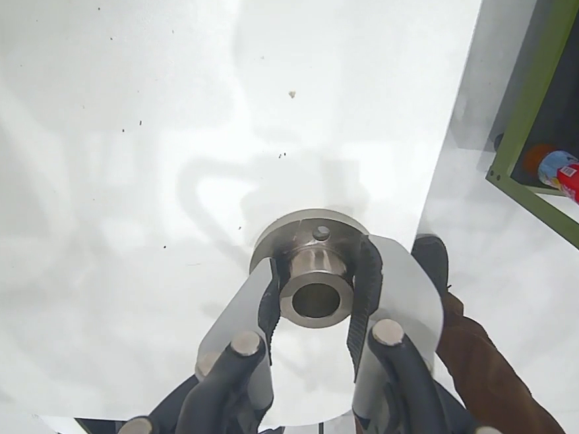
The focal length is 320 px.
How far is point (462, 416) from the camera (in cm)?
7.3
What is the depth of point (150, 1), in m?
0.087
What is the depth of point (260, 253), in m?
0.130
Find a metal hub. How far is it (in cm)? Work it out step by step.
Position in the image: (314, 247)
Edge pixels: (293, 322), (316, 209)
Size in pixels = √((316 − 293)² + (322 − 209)²) = 115 px
True size ≈ 4.5 cm
Distance from the camera = focal length × true size / size in pixels = 320 × 4.5 / 115 = 12.5 cm
